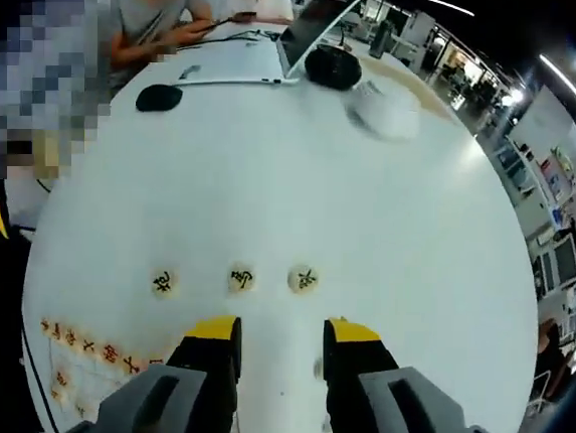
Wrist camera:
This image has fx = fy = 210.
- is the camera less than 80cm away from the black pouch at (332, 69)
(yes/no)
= Yes
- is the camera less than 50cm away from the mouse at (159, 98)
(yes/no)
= Yes
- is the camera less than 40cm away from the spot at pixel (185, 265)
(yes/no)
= Yes
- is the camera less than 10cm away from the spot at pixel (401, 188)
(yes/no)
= No
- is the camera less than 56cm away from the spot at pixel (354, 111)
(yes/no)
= Yes
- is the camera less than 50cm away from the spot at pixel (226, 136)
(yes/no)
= Yes
